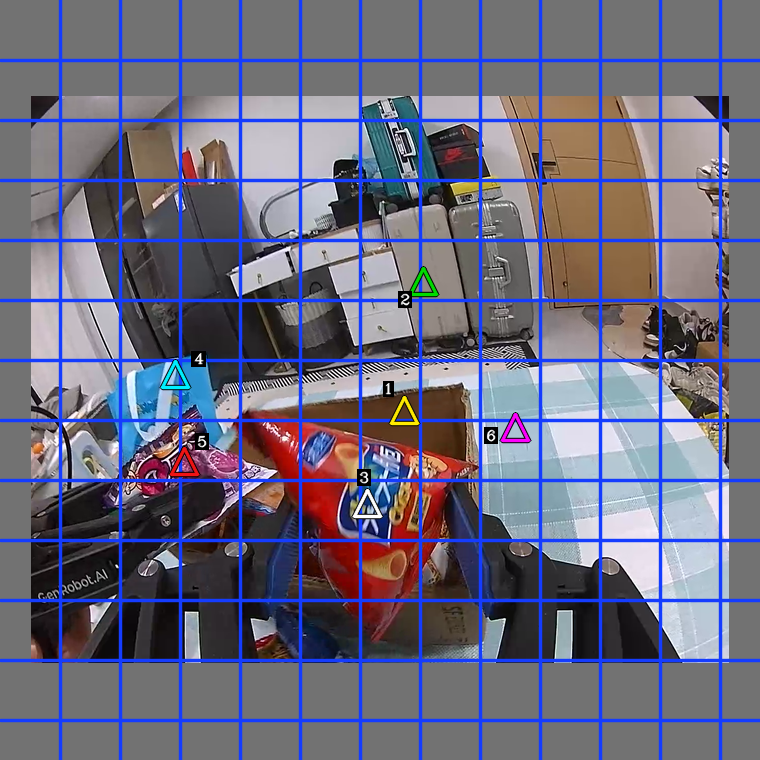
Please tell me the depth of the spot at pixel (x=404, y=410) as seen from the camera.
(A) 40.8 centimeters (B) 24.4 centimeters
(B) 24.4 centimeters
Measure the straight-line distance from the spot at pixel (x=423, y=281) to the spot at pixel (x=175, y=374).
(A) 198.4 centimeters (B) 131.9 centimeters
(B) 131.9 centimeters
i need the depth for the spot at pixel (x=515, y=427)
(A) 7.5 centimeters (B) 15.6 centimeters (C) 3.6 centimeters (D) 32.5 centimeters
(D) 32.5 centimeters
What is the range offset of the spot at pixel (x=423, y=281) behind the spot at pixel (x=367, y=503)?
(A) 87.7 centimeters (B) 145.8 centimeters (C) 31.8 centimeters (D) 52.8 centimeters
(B) 145.8 centimeters
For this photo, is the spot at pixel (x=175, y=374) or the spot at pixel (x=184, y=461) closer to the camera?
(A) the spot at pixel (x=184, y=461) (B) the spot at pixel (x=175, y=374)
(A) the spot at pixel (x=184, y=461)
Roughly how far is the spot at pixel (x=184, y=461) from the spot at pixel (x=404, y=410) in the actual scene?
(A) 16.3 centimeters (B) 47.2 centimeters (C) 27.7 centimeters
(A) 16.3 centimeters
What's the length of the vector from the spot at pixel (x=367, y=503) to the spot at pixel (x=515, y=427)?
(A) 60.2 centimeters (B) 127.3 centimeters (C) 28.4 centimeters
(C) 28.4 centimeters
